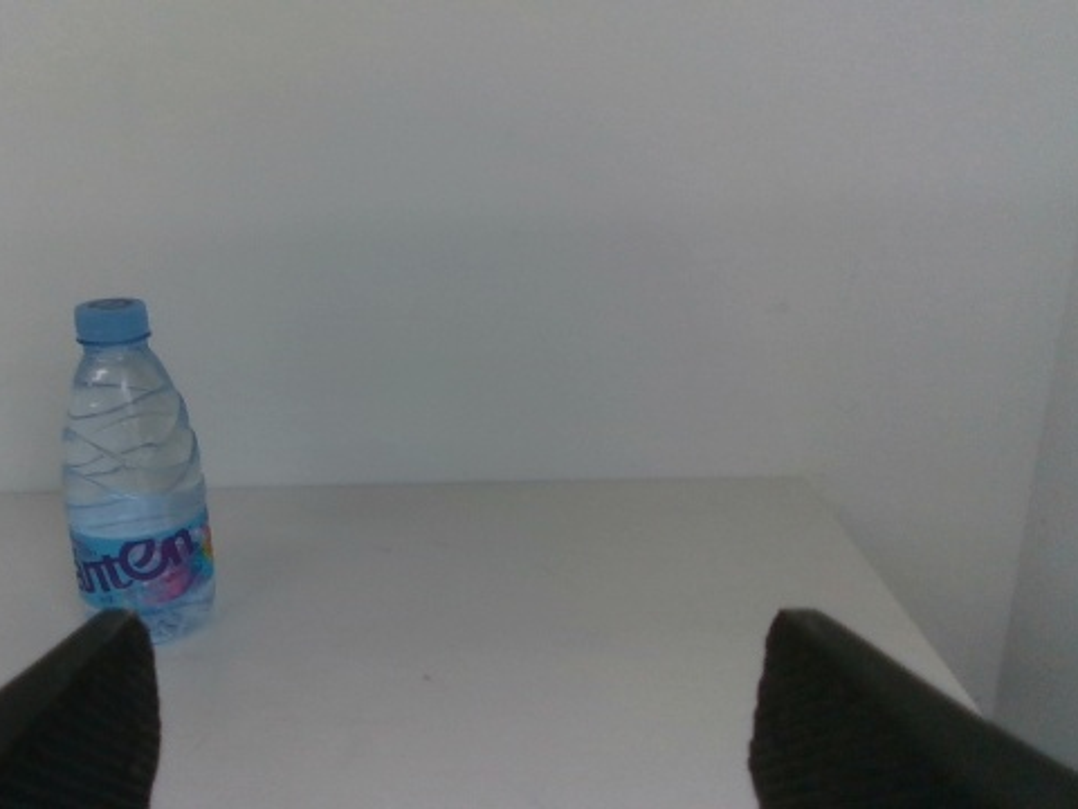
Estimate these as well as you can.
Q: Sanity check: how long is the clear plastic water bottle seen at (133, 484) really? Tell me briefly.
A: About 159 mm, I think.
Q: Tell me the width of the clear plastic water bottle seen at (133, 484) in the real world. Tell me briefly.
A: Around 62 mm, I'd say.
